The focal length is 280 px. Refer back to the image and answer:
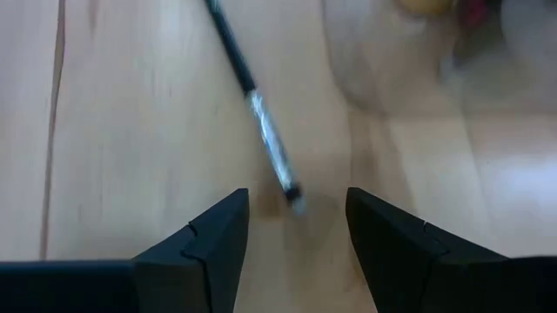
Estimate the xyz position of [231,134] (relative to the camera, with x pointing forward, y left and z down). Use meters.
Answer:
(0.118, 0.019, -0.008)

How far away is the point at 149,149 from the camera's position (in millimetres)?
113

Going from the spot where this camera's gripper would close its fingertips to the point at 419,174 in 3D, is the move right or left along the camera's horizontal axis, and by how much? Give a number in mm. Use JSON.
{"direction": "right", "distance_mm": 51}

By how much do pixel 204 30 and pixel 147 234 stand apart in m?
0.089

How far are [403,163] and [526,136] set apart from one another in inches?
2.49

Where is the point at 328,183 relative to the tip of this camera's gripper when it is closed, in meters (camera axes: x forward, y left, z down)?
(0.008, -0.010, -0.006)

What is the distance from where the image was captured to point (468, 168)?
0.407ft

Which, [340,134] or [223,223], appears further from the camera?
[340,134]

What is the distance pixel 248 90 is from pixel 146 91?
42 mm

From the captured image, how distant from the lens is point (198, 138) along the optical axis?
0.380 feet

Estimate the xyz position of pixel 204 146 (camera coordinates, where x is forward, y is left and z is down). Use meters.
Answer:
(0.115, 0.029, -0.003)

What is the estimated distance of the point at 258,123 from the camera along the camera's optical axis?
4.71 inches

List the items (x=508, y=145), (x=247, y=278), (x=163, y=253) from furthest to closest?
(x=508, y=145) → (x=247, y=278) → (x=163, y=253)

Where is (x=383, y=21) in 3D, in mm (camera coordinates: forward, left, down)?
(138, -52, -65)

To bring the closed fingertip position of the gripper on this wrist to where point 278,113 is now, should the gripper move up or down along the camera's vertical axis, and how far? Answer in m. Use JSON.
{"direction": "up", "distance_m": 0.036}

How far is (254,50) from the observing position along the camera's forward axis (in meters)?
0.127

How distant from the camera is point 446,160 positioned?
124 millimetres

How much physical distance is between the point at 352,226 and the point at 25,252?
0.117 m

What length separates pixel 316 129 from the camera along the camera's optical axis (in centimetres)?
12.2

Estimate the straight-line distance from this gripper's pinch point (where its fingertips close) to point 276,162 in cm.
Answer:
2.0

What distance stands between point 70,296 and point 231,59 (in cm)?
10.7

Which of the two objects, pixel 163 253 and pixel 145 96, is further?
pixel 145 96

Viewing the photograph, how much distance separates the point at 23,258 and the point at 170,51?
0.095 metres

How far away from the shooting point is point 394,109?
12.7 cm

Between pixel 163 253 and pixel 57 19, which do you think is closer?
pixel 163 253

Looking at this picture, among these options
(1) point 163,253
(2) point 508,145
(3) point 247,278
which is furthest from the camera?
(2) point 508,145

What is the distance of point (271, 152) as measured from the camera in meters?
0.117
